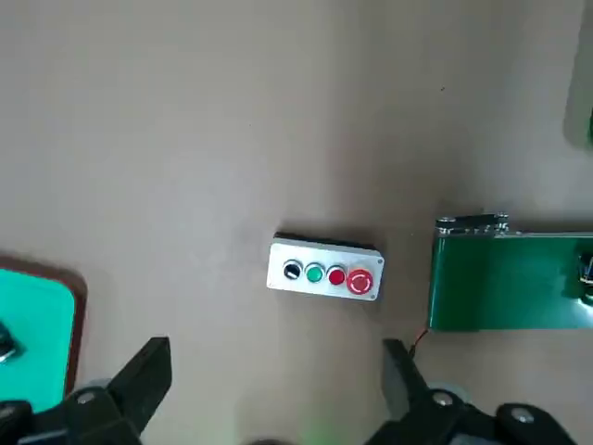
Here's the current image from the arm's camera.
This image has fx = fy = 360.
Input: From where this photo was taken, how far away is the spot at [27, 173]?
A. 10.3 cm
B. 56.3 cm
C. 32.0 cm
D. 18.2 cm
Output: B
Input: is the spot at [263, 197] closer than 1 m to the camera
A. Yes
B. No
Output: A
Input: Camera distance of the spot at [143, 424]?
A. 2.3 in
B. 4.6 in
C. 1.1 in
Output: B
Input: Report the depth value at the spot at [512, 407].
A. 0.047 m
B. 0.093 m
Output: B
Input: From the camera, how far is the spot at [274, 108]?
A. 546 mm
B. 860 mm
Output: A
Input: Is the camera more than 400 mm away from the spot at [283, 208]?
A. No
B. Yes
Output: B
